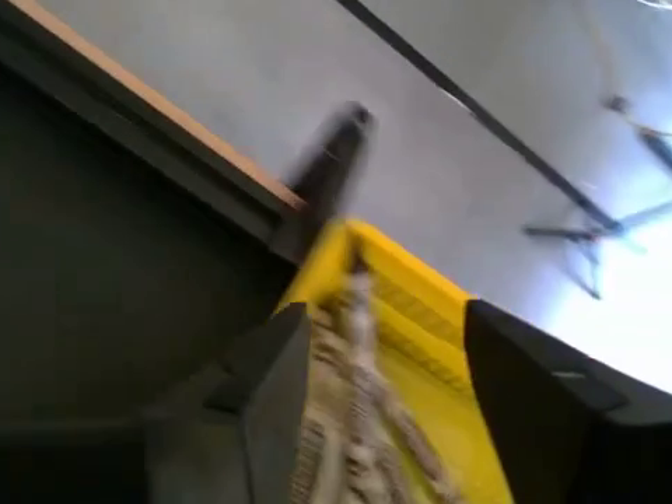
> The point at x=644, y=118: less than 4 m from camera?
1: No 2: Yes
2: Yes
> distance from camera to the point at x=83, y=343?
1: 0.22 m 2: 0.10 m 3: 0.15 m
3: 0.15 m
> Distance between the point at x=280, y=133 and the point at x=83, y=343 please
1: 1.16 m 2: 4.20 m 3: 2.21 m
1: 1.16 m
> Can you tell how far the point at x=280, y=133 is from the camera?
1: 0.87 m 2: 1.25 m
2: 1.25 m
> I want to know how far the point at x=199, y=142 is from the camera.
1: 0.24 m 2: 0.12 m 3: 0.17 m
3: 0.17 m
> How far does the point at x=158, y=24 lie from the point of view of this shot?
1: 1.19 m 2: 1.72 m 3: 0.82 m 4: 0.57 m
1: 1.19 m
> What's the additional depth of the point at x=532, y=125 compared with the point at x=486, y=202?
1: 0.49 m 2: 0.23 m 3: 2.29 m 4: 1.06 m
2: 0.23 m
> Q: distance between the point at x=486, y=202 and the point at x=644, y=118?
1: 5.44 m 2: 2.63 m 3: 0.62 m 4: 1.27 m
4: 1.27 m
